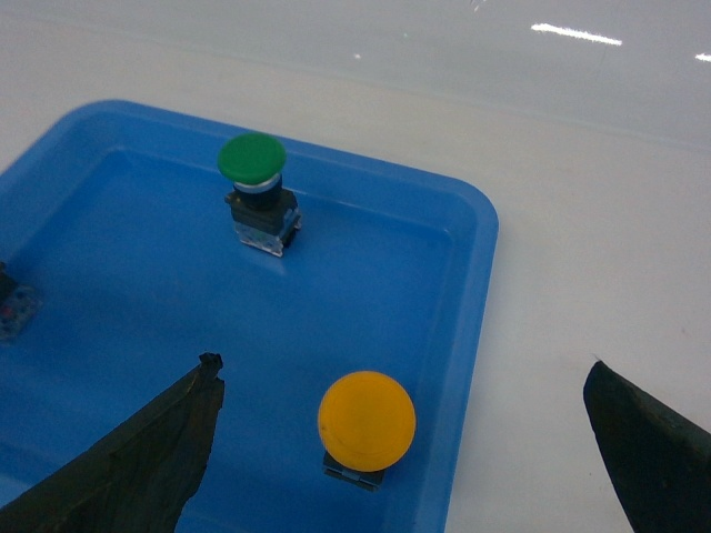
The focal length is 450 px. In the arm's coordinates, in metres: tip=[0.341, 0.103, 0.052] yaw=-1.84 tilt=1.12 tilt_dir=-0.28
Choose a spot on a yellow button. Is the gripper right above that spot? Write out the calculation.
Yellow button: at (367, 411)
Going straight down, the gripper lands at: (385, 458)
Gap right in the picture ≈ -0.007 m
Gap up in the picture ≈ 0.018 m
Picture right, in the arm's axes = (cos(yaw), sin(yaw)) = (cos(-1.84), sin(-1.84)) = (-0.266, -0.964)
Picture up, in the arm's axes = (-sin(yaw), cos(yaw)) = (0.964, -0.266)
Move = gap right × picture right + gap up × picture up = -0.007 × (-0.266, -0.964) + 0.018 × (0.964, -0.266) = (0.019, 0.002) m
Goal = tip + move = (0.341, 0.103) + (0.019, 0.002) = (0.360, 0.105) m
Length of the move = √(0.019² + 0.002²) = 0.019 m
Lined up (within 0.02 m)? 0.019 < 0.02, so yes
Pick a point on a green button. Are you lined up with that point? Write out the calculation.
Green button: at (250, 158)
Going straight down, the gripper lands at: (385, 458)
Gap right in the picture ≈ -0.074 m
Gap up in the picture ≈ 0.154 m
Picture right, in the arm's axes = (cos(yaw), sin(yaw)) = (cos(-1.84), sin(-1.84)) = (-0.266, -0.964)
Picture up, in the arm's axes = (-sin(yaw), cos(yaw)) = (0.964, -0.266)
Move = gap right × picture right + gap up × picture up = -0.074 × (-0.266, -0.964) + 0.154 × (0.964, -0.266) = (0.168, 0.030) m
Goal = tip + move = (0.341, 0.103) + (0.168, 0.030) = (0.509, 0.133) m
Length of the move = √(0.168² + 0.030²) = 0.171 m
Lined up (within 0.02 m)? 0.171 ≥ 0.02, so no
